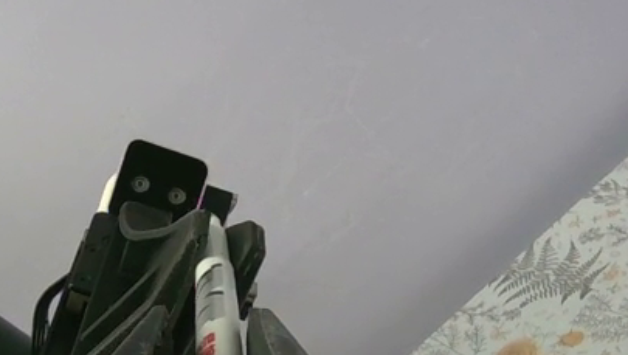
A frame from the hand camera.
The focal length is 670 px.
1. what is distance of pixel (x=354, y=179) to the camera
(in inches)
roughly 30.6 in
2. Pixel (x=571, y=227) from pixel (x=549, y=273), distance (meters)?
roughly 0.072 m
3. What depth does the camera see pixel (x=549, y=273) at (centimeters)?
roughly 73.8 cm
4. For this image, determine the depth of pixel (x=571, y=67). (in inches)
roughly 33.2 in
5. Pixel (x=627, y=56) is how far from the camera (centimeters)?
roughly 86.4 cm
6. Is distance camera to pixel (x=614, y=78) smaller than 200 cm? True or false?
true
